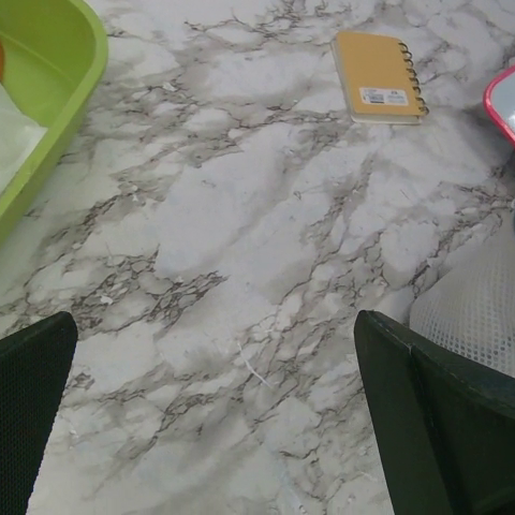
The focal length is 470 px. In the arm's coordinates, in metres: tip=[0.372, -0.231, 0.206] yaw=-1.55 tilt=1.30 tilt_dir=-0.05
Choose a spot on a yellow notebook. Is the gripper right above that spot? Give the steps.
Yellow notebook: at (379, 75)
Where the gripper would land: (159, 399)
Gap right in the picture: about 0.202 m
Gap up in the picture: about 0.323 m
Picture right, in the arm's axes = (cos(yaw), sin(yaw)) = (cos(-1.55), sin(-1.55)) = (0.021, -1.000)
Picture up, in the arm's axes = (-sin(yaw), cos(yaw)) = (1.000, 0.021)
Move = gap right * picture right + gap up * picture up = 0.202 * (0.021, -1.000) + 0.323 * (1.000, 0.021) = (0.327, -0.195) m
Target = tip + move = (0.372, -0.231) + (0.327, -0.195) = (0.699, -0.426) m
Distance to move = sqrt(0.327^2 + (-0.195)^2) = 0.381 m
Lined up (within 0.02 m)? 0.381 >= 0.02, so no
